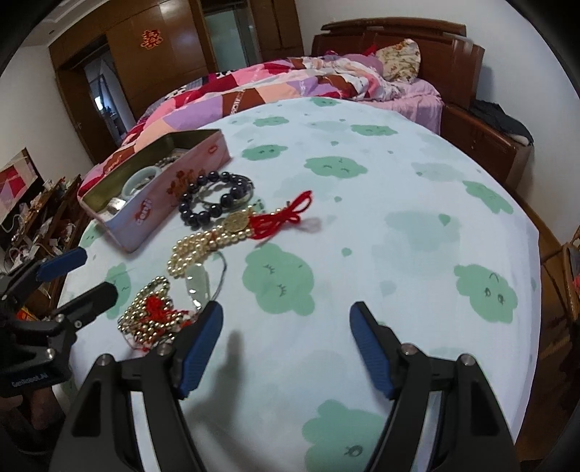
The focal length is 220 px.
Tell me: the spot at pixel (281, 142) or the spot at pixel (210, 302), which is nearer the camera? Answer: The spot at pixel (210, 302) is nearer.
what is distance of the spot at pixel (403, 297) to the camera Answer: 123 millimeters, roughly.
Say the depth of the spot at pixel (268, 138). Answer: About 312 millimeters from the camera.
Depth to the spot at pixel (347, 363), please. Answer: 104 millimeters.
